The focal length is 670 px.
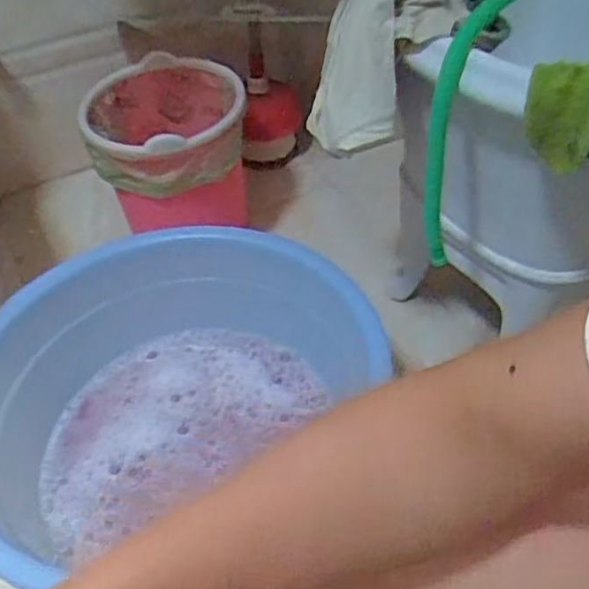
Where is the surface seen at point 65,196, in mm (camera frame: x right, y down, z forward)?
(-455, -195, 1335)

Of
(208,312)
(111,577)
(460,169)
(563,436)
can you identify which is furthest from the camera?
(208,312)

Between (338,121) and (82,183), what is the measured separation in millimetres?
793

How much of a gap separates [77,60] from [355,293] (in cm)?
73.3

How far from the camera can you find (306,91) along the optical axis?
48.85 inches

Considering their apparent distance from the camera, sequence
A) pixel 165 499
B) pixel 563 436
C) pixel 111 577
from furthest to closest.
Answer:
pixel 165 499 > pixel 563 436 > pixel 111 577

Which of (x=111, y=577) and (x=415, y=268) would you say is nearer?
(x=111, y=577)

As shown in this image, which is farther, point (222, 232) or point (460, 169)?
point (222, 232)

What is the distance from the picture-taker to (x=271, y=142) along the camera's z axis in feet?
4.32

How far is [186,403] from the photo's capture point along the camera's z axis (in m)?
0.94

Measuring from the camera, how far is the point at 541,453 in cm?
32.3

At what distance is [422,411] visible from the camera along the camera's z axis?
0.33 metres

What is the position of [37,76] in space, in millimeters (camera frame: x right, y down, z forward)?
(-478, -406, 1243)

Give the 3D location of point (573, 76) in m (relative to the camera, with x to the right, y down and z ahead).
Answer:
(0.243, -0.190, 0.574)

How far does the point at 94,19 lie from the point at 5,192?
1.218 feet

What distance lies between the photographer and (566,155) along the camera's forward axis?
23.22 inches

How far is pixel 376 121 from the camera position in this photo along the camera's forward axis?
27.59 inches

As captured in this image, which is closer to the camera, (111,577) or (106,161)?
(111,577)

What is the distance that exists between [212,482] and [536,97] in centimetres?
61.6

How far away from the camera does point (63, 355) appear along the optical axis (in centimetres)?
95.9

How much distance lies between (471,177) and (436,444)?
1.504 ft

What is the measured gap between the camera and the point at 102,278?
2.990 ft

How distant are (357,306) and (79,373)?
41.4 cm
